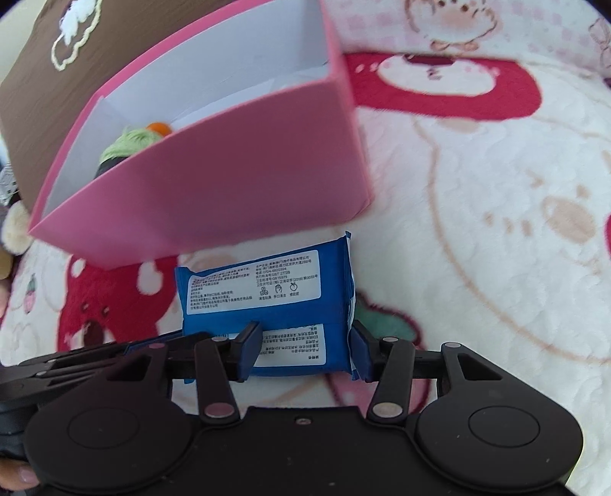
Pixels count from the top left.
closest to cam between the surface at (84, 247) and the surface at (509, 348)?

That's the surface at (509, 348).

Give me the depth of the surface at (219, 362).

Roughly 7.9 cm from the viewpoint.

At what distance from the camera does the surface at (86, 169) appear?

I'd say 23.8 cm.

Is the surface at (308, 358) set back farther from the camera than the surface at (100, 118)?

nope

If I'm looking through this camera, how far away is the surface at (155, 174)?

Depth: 12.6 cm.

Determine the distance from the surface at (308, 358) to the surface at (219, 362).

That's roughly 7.3 cm.

